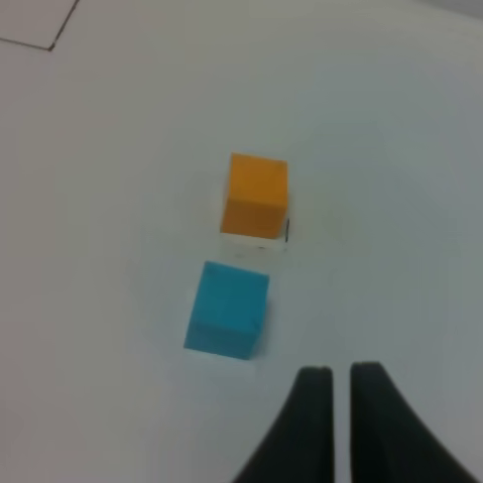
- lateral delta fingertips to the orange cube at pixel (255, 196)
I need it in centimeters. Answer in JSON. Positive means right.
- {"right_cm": -3.4}
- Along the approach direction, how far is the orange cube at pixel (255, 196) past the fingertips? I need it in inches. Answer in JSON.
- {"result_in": 11.4}
